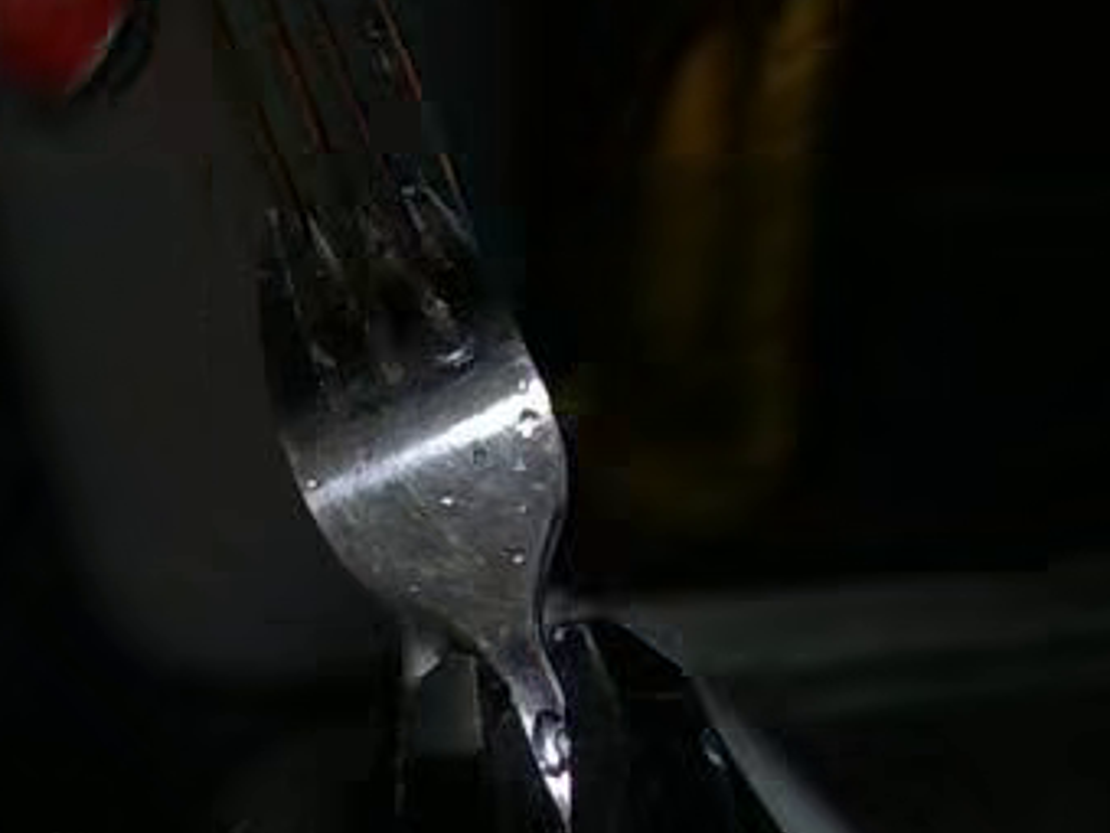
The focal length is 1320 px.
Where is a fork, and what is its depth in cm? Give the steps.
Location: (416, 423)
Endpoints: (280, 411), (510, 319)
Size in pixels = sqrt((510 - 280)^2 + (411 - 319)^2) = 248 px
Physical size ≈ 2.1 cm
Distance = focal length * physical size / size in pixels = 1320 * 2.1 / 248 = 11.2 cm
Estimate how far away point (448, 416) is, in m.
0.109
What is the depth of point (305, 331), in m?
0.117
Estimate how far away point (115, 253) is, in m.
0.248
